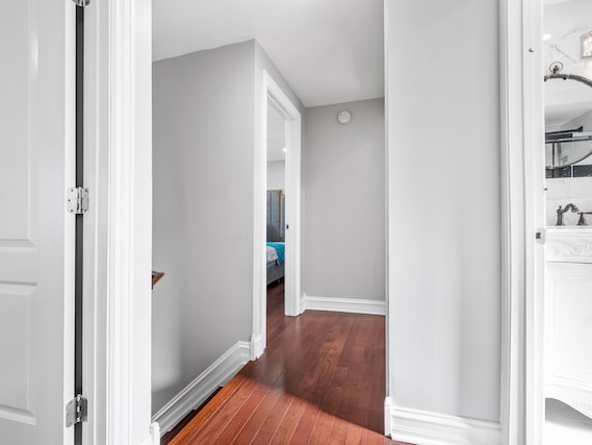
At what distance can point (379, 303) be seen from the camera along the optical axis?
3.26 m

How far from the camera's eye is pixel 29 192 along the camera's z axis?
3.70ft

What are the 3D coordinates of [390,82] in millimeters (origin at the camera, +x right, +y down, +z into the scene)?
(454, -664, 1349)

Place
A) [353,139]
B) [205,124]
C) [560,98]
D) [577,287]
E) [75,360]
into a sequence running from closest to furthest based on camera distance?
[75,360], [577,287], [560,98], [205,124], [353,139]

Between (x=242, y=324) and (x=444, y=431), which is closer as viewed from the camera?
(x=444, y=431)

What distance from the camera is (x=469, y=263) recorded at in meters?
1.23

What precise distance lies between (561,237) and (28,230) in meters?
2.29

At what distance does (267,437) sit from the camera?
53.5 inches

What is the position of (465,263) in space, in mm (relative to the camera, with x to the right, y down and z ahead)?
(754, 180, 1239)

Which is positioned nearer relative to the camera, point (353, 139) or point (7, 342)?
point (7, 342)

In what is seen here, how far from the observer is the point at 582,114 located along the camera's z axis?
5.68 ft

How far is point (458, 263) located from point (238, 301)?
1.62m

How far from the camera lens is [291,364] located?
6.93 feet

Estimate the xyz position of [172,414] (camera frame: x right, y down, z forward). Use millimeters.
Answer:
(-808, 1258, 1924)

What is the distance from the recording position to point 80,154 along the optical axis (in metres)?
1.13

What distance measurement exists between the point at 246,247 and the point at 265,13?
1.69m

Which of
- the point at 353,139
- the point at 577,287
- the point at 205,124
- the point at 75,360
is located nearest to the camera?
the point at 75,360

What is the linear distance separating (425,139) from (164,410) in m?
2.27

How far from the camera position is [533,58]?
1.11 m

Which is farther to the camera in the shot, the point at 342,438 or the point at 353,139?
the point at 353,139

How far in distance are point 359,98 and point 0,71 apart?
3.01 metres

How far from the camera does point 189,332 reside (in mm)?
2459

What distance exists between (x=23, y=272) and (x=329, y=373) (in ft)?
5.65
